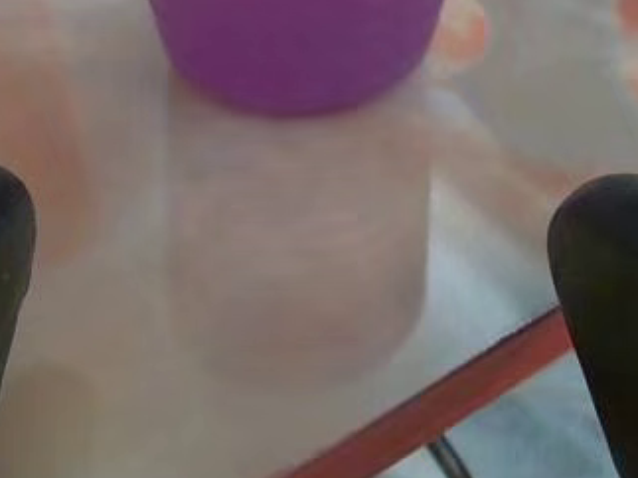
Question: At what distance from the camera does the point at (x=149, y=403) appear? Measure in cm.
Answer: 10.9 centimeters.

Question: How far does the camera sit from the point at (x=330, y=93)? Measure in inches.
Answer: 5.7 inches.

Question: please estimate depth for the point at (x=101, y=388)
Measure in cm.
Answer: 11.0 centimeters.

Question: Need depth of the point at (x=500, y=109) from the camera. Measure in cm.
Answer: 15.0 centimeters.

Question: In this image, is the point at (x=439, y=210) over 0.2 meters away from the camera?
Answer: Nope.

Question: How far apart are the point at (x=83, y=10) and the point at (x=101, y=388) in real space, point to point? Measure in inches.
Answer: 3.8 inches.

